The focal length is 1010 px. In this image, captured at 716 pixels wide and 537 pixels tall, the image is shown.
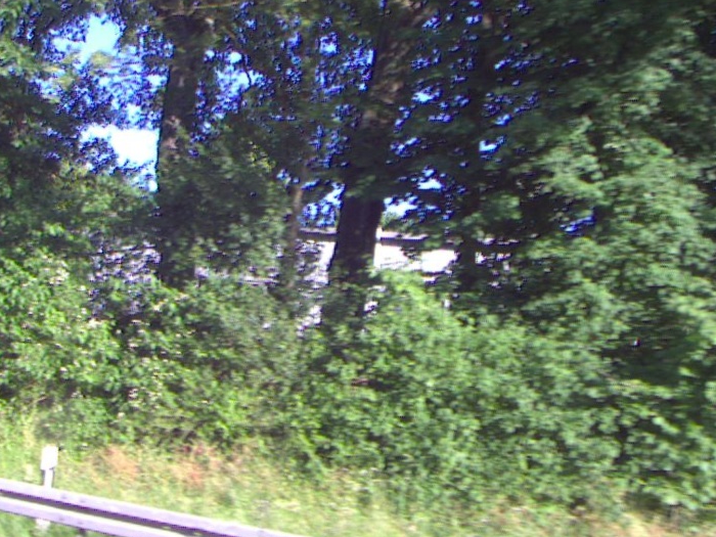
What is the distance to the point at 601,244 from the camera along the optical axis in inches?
501

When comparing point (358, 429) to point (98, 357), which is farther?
point (98, 357)

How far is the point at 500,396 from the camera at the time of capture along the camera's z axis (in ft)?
38.1

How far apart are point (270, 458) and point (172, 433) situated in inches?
63.9

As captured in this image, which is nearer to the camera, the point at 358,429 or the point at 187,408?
the point at 358,429

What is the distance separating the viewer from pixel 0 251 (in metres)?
15.1

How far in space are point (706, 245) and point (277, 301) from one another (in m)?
4.91

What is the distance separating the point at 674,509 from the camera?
10.9 meters

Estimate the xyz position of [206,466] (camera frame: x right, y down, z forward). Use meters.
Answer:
(-1.91, 2.39, 12.54)

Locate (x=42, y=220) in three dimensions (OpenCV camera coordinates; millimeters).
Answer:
(-4725, -744, 14908)

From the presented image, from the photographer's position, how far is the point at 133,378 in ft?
44.2

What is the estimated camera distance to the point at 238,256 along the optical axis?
43.4 ft

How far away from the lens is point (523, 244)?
14.3 m

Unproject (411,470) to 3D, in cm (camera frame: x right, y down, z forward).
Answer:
(61, 221, 1163)

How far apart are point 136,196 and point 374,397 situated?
15.5ft

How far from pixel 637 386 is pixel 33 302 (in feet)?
27.0

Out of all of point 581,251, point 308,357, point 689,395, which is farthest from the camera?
point 308,357

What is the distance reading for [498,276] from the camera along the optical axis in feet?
45.5

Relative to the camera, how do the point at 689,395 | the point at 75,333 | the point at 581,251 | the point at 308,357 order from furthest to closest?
the point at 75,333 → the point at 308,357 → the point at 581,251 → the point at 689,395

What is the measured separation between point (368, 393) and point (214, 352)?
230cm

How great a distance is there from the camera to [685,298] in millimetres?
11679

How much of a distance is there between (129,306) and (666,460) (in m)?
7.39
